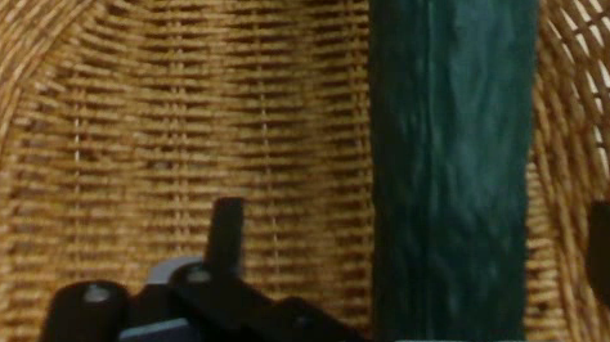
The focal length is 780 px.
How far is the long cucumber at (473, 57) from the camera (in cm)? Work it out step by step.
Actual span ≈ 3.7 cm
Edge pixels: (371, 57), (534, 57)
Span in the image = 534 − 371 = 163 px
Depth = focal length × actual span / span in the image = 780 × 3.7 / 163 = 17.7 cm
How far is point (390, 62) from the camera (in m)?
0.180
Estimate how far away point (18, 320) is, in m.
0.242
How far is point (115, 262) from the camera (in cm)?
24.6
